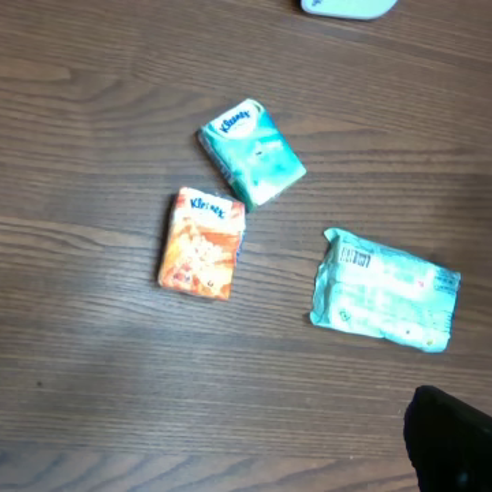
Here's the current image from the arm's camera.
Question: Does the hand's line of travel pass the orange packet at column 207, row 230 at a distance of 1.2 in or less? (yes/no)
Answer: No

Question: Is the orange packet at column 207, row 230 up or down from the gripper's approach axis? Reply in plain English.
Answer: For pointing at the orange packet at column 207, row 230, the required vertical shift in the end effector's frame is down.

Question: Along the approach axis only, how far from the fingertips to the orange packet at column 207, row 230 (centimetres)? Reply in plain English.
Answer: Depth-wise, along the approach, the orange packet at column 207, row 230 lies in front of the fingers by 22.1 cm.

